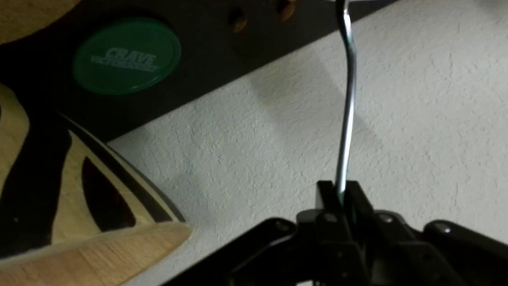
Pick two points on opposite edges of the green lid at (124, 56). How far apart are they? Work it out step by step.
Real size ≈ 8.7 cm
Edge pixels: (72, 76), (177, 38)
Size in pixels = sqrt((177 - 72)^2 + (76 - 38)^2) = 112 px
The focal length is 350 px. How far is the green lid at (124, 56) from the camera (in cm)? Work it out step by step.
Depth = focal length * real size / size in pixels = 350 * 8.7 / 112 = 27.2 cm
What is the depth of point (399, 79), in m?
0.413
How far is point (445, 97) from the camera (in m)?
0.406
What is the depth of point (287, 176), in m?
0.390
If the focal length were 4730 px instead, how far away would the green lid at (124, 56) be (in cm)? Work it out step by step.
Depth = focal length * real size / size in pixels = 4730 * 8.7 / 112 = 367.4 cm
